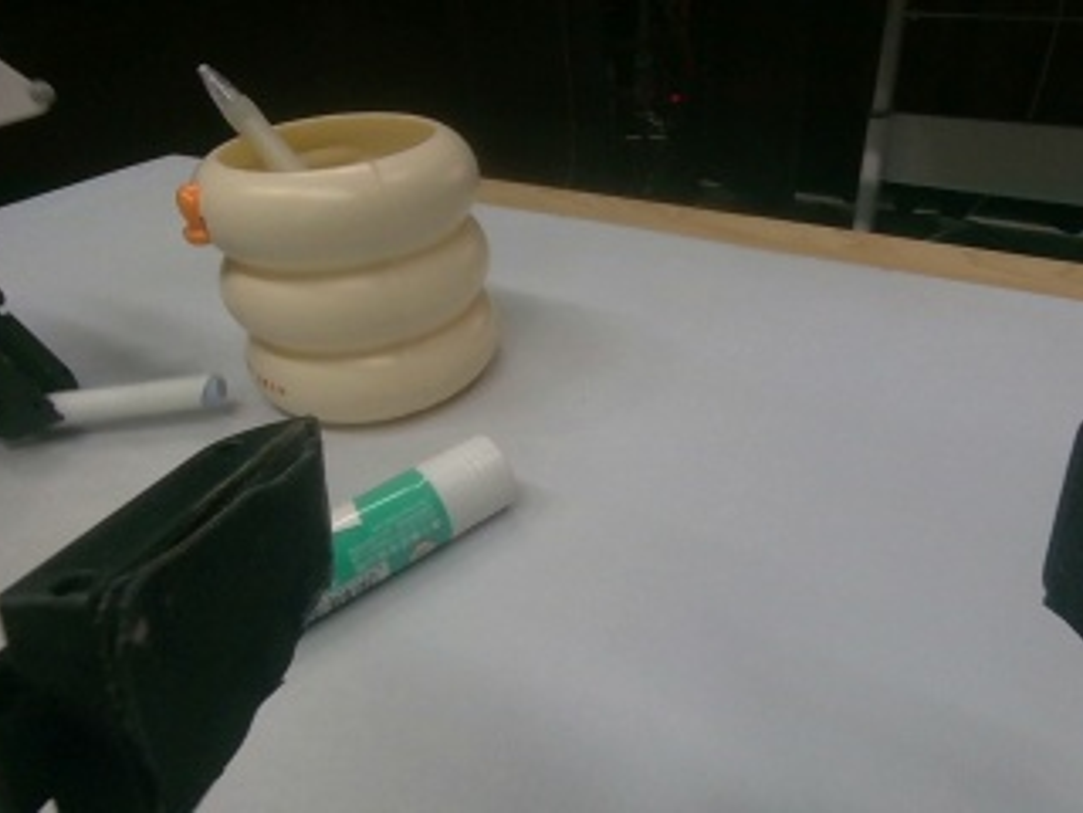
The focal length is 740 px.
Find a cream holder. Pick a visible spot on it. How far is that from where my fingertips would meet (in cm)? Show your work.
Where the fingertips would meet: pixel (669, 448), depth ≈ 11.2 cm
Cream holder: pixel (350, 242), depth ≈ 24.3 cm
Forward = object depth − fingertip depth = 24.3 − 11.2 = 13.1 cm
Right of the fingertips ≈ -9.5 cm
Down from the fingertips ≈ -6.1 cm
Distance = √(forward² + right² + down²) = √(13.1² + (-9.5)² + (-6.1)²) = 17.3 cm
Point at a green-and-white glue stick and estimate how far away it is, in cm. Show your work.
Position in the image: (404, 516)
Opposite edges: (374, 488), (417, 560)
Span in the image = √((417 − 374)² + (560 − 488)²) = 84 px
Real span ≈ 2.5 cm
Distance = focal length × real span ÷ span in the image = 740 × 2.5 ÷ 84 = 22.0 cm
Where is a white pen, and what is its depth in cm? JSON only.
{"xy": [245, 120], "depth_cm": 27.8}
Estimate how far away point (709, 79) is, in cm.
184.7
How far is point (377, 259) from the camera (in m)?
0.252
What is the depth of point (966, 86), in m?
1.559
